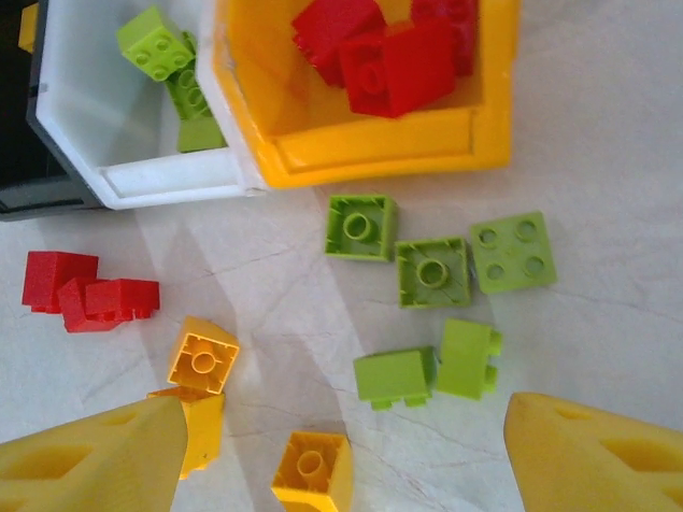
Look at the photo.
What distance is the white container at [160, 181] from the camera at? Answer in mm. 245
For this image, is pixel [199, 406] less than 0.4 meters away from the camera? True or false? True.
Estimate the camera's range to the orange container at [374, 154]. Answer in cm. 20
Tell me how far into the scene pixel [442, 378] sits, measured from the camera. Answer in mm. 178
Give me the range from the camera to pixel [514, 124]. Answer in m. 0.21
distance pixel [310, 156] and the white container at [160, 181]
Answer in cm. 10
